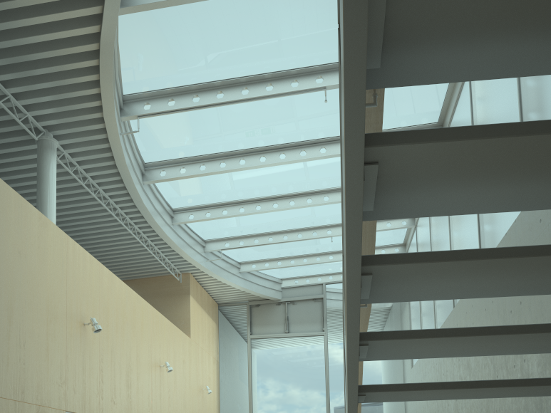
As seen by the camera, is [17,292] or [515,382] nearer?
[515,382]

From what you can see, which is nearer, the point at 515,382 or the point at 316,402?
the point at 515,382

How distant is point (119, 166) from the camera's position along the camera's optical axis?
855 cm

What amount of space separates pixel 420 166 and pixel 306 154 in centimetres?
782

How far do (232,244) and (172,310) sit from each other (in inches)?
75.0

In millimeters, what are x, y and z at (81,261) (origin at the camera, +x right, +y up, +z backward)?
(-2379, -663, -7667)

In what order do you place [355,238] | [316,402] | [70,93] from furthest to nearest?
1. [316,402]
2. [70,93]
3. [355,238]

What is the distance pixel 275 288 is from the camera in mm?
15698

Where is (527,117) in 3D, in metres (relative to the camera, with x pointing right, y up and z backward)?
(2.10, 0.70, -5.51)

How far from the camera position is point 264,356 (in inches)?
601

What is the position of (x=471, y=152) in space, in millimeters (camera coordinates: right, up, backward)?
(527, 136, -1753)

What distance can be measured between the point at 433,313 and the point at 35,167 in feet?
21.1

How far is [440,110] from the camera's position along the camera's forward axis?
9.18 metres

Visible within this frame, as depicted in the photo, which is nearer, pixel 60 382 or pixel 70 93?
pixel 60 382

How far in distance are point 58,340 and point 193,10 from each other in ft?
12.0

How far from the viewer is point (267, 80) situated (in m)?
8.13

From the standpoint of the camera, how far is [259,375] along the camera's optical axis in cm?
1507

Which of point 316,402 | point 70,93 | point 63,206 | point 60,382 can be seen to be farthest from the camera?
point 316,402

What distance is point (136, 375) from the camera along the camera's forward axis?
29.6 ft

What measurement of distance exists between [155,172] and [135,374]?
3.04 m

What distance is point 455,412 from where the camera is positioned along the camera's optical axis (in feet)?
26.1

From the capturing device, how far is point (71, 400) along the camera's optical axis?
6.73 meters

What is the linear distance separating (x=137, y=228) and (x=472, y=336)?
879 centimetres
